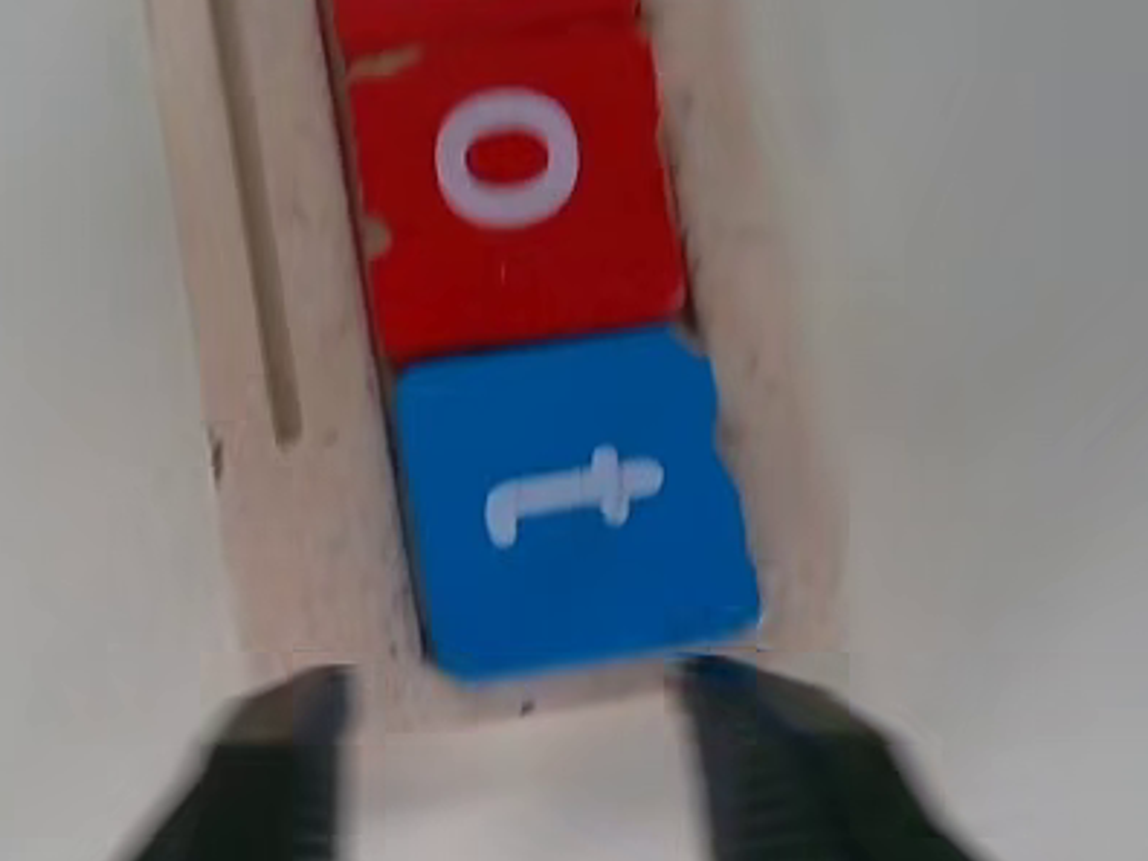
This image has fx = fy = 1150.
the blue block - width: 1.3 in.
